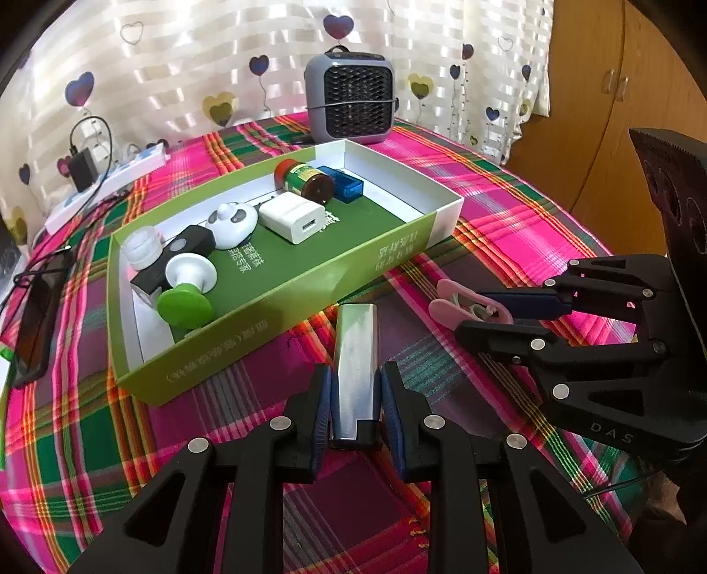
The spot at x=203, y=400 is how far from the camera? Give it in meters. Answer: 0.117 meters
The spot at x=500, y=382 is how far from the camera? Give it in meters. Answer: 0.130 meters
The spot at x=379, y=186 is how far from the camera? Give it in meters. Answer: 0.243 meters
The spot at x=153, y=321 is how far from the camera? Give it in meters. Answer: 0.140 meters
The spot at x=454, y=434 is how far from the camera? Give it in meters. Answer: 0.069 meters
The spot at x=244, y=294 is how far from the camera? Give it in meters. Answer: 0.158 meters
